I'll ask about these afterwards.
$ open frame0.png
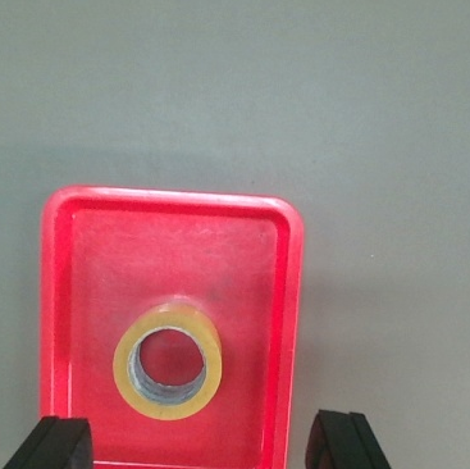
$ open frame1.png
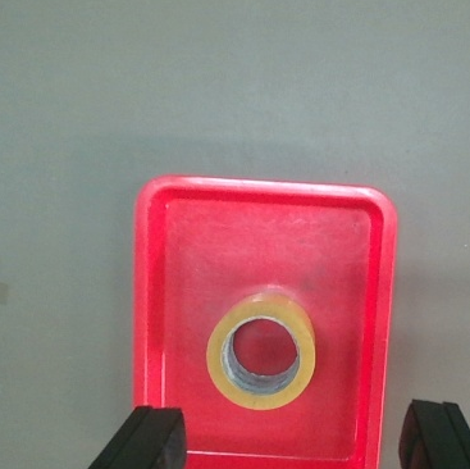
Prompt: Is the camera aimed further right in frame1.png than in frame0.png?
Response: no

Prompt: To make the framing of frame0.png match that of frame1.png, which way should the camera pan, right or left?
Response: left

